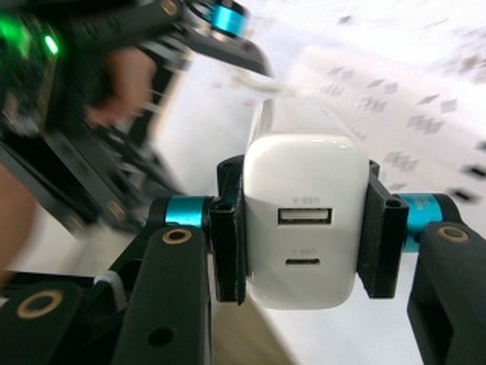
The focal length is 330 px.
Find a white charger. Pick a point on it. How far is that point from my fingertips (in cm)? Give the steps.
Where the fingertips would meet: pixel (288, 201), depth ~ 11.2 cm
White charger: pixel (306, 169), depth ~ 8.5 cm
Ahead = object depth - fingertip depth = 8.5 - 11.2 = -2.7 cm
Right of the fingertips ~ 0.2 cm
Down from the fingertips ~ -1.0 cm
Total distance = sqrt(ahead**2 + right**2 + down**2) = sqrt((-2.7)**2 + 0.2**2 + (-1.0)**2) = 2.9 cm
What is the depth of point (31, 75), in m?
0.14
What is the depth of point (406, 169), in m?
0.19
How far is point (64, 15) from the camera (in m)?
0.14
